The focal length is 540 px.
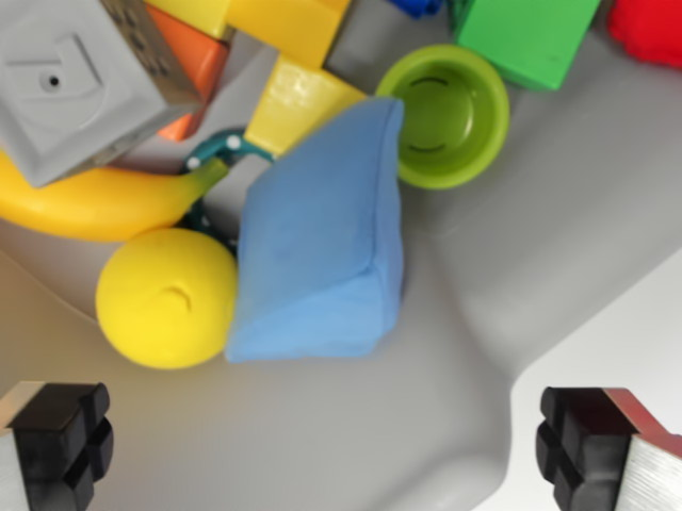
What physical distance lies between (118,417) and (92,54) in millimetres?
141

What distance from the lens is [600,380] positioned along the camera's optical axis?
0.972 feet

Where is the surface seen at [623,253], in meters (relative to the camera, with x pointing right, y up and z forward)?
(0.102, 0.001, 0.202)

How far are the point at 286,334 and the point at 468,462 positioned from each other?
0.07 meters

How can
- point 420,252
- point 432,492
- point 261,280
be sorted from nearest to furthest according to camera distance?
point 432,492
point 261,280
point 420,252

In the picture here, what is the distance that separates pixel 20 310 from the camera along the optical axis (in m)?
0.23

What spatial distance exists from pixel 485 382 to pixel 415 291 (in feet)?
0.14

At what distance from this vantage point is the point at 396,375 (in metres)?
0.20

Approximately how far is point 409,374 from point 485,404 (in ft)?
0.09

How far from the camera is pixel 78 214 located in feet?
0.74

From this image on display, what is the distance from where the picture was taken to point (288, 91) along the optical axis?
0.742 feet

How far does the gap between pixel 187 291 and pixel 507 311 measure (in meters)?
0.13

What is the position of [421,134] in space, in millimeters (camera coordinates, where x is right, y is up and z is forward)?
(33, 57, 249)

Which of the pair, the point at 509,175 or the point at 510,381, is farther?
the point at 509,175

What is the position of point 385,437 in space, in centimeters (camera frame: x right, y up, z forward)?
(1.3, -6.3, 18.9)

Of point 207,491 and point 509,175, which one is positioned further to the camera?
point 509,175

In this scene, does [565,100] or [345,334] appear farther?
[565,100]

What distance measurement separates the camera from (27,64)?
6.75 inches

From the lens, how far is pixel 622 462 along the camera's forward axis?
10.2cm

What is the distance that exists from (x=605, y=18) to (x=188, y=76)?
0.18 m

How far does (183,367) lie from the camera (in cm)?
24.0

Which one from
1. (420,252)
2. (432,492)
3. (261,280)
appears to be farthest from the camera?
(420,252)

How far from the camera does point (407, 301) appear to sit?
210 millimetres
